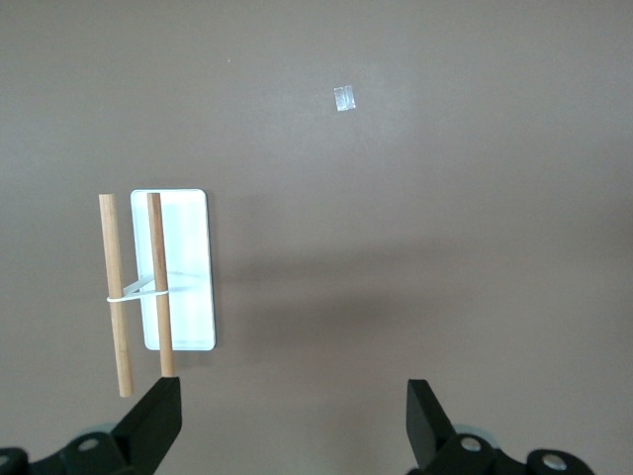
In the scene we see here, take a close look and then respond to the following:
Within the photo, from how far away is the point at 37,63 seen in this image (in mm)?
514

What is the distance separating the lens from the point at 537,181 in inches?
20.45

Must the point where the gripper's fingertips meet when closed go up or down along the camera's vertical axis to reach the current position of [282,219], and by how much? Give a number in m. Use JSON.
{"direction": "up", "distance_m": 0.094}

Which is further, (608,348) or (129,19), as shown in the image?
(608,348)

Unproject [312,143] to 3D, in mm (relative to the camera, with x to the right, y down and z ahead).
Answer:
(-10, -133, 521)

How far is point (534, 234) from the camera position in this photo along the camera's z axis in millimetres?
532

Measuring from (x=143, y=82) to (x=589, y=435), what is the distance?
0.831m

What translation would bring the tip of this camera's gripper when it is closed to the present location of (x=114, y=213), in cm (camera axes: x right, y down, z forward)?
(-21.7, -9.4, 25.7)

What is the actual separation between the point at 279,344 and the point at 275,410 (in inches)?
4.30

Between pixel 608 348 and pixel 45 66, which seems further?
pixel 608 348

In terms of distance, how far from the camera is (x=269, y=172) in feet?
1.737

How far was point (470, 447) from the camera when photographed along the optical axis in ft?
0.335

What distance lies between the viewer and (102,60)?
51.1 centimetres

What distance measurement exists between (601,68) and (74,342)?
83.8 cm

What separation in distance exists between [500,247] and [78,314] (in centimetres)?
62.9

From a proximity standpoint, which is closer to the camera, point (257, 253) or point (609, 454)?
point (257, 253)

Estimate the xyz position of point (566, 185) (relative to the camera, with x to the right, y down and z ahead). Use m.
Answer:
(0.337, -0.077, 0.519)

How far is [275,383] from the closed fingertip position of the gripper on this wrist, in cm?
45.2

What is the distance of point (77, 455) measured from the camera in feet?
0.325

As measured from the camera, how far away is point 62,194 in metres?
0.545

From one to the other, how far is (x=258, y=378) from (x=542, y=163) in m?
0.510

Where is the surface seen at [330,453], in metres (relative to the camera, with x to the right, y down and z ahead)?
(0.018, 0.335, 0.603)

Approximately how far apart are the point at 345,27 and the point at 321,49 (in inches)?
1.63

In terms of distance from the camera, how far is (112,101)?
520 millimetres

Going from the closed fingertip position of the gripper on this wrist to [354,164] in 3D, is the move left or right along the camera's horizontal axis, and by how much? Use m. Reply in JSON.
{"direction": "right", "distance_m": 0.058}
